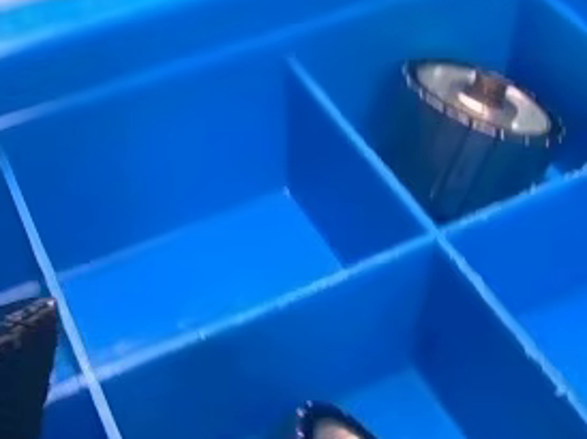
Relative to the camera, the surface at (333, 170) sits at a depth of 161 millimeters.
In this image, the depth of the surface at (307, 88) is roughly 156 millimeters.
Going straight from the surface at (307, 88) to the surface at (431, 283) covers 42 millimeters.
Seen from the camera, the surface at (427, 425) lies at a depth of 154 millimeters.
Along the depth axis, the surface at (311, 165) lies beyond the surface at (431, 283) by 25 millimeters.
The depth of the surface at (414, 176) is 171 millimeters.
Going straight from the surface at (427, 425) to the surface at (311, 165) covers 54 millimeters.
